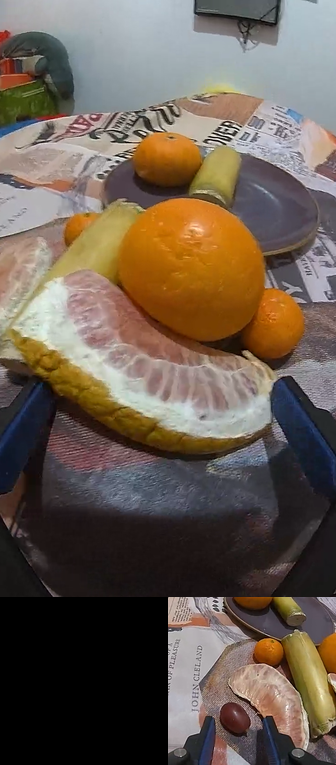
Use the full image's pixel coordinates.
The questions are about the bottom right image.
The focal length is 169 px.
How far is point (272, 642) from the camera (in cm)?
18.1
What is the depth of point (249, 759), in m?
0.120
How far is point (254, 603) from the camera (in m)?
0.234
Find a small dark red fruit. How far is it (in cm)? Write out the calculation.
Pixel: (234, 718)
Edge pixels: (222, 706), (246, 730)
Apparent size = √((246 - 222)² + (730 - 706)²) = 34 px
Actual size ≈ 2.6 cm
Distance from the camera = focal length × actual size / apparent size = 169 × 2.6 / 34 = 12.9 cm
